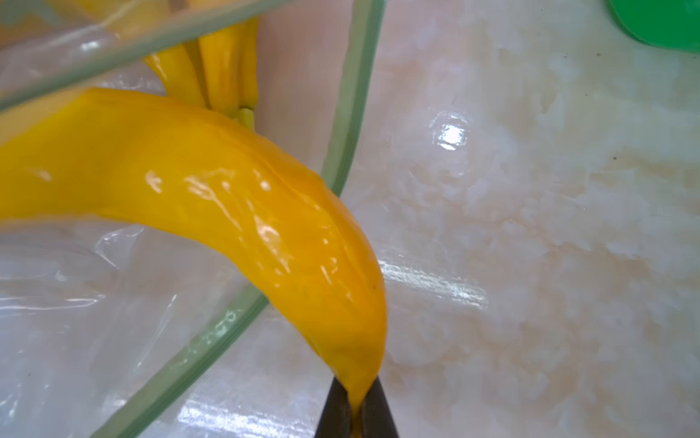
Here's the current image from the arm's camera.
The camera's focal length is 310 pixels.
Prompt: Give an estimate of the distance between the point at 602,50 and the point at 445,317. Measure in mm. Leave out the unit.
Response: 163

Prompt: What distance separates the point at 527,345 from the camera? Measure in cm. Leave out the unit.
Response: 15.0

